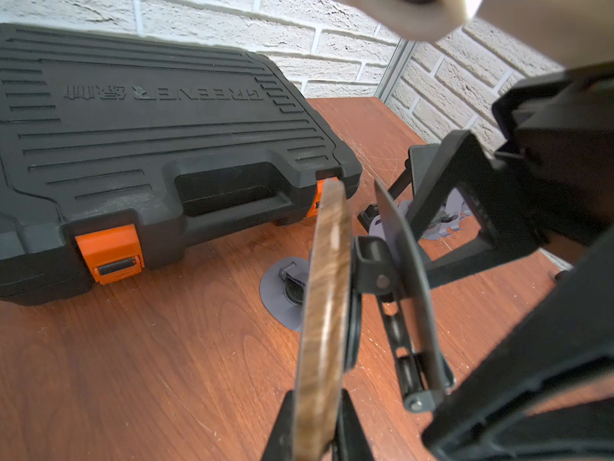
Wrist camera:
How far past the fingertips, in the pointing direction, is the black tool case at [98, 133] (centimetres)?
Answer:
about 18.3 centimetres
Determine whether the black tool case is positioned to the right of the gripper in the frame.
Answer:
no
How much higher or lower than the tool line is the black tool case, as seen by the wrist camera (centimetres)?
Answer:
6.5 centimetres up
